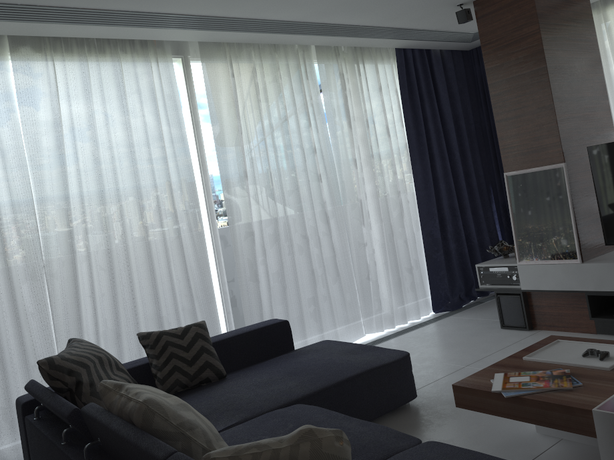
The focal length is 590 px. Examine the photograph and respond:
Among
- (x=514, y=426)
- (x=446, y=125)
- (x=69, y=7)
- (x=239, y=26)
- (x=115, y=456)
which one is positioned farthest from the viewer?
(x=446, y=125)

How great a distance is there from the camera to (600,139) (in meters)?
4.39

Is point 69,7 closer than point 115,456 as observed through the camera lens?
No

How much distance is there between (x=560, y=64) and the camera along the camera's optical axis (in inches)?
163

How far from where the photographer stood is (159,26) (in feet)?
12.5

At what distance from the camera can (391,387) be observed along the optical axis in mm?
3300

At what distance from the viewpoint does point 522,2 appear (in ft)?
13.4

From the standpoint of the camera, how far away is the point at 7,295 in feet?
11.7

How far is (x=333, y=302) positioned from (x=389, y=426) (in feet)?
6.03

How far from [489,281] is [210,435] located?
128 inches

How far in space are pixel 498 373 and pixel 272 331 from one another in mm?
1631

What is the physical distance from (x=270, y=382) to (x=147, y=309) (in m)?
1.31

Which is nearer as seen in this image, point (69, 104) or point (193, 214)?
point (69, 104)

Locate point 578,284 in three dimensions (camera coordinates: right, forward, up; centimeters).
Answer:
(188, 410, -37)

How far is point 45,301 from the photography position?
145 inches

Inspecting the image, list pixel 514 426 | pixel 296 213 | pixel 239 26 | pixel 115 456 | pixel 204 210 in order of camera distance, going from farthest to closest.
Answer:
pixel 296 213 > pixel 204 210 > pixel 239 26 > pixel 514 426 > pixel 115 456

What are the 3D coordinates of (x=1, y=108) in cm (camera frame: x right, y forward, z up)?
(-189, 360, 75)

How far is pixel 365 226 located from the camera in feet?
17.1

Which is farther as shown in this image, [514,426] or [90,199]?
[90,199]

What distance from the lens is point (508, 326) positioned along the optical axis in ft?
15.2

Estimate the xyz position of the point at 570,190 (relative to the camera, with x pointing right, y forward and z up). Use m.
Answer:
(1.83, 4.07, 0.28)

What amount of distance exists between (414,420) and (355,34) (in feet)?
10.1

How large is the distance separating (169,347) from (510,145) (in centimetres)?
283
